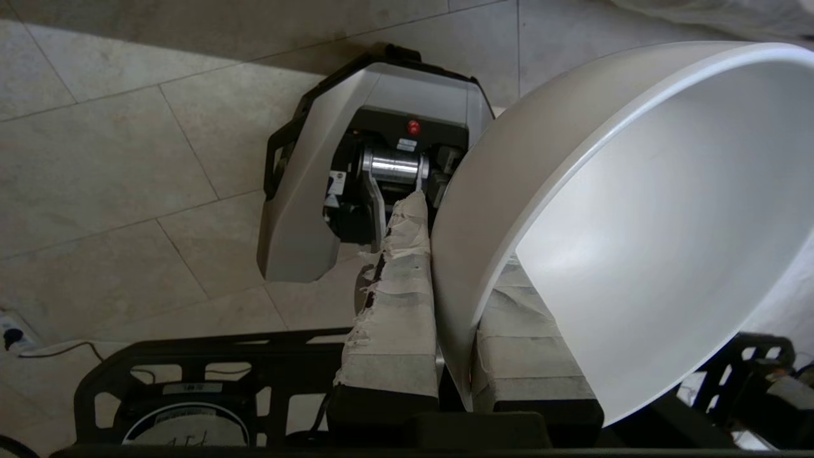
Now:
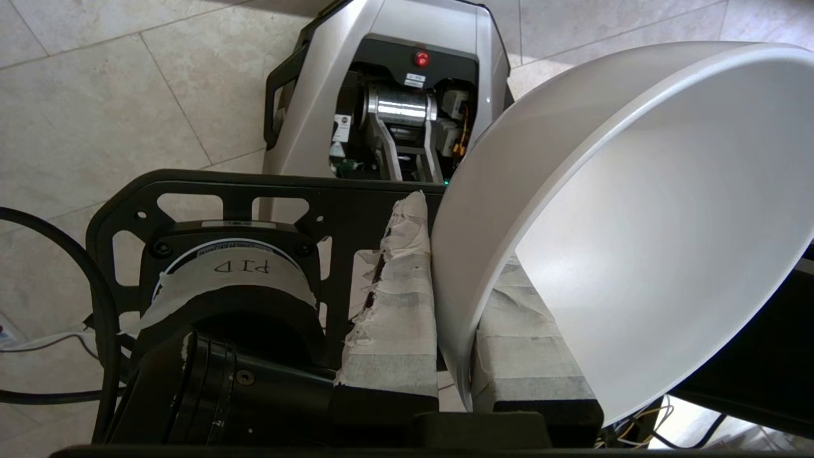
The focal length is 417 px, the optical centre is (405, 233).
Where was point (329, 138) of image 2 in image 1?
[324, 191]
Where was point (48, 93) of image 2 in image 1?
[74, 134]
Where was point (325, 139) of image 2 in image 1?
[321, 193]
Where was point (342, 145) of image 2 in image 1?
[337, 197]
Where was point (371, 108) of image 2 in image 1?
[366, 164]
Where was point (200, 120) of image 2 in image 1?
[210, 160]
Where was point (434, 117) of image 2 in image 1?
[425, 173]
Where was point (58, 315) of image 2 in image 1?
[73, 324]
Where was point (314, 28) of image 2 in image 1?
[313, 98]
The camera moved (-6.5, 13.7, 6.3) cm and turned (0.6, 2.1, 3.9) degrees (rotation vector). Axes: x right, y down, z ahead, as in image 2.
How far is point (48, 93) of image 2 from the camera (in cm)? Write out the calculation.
In image 1: (74, 134)
Lens distortion: small
Without the rotation = (74, 134) rotated by (-0.6, -2.1, -3.9) degrees = (43, 160)
Disparity in y = 160 - 93 = 67 px
Pixels from centre = 160 - 233 = -73 px
Depth = (focal length * move down - pixels from centre * move ahead) / disparity = (417 * 13.7 - (-73) * 6.3) / 67 = (5712.9 - (-459.9)) / 67 = 6172.8 / 67 = 92.1 cm
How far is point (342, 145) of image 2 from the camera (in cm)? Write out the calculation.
In image 1: (337, 197)
Lens distortion: small
Without the rotation = (337, 197) rotated by (-0.6, -2.1, -3.9) degrees = (319, 206)
Disparity in y = 206 - 145 = 61 px
Pixels from centre = 206 - 233 = -27 px
Depth = (focal length * move down - pixels from centre * move ahead) / disparity = (417 * 13.7 - (-27) * 6.3) / 61 = (5712.9 - (-170.1)) / 61 = 5883 / 61 = 96.4 cm
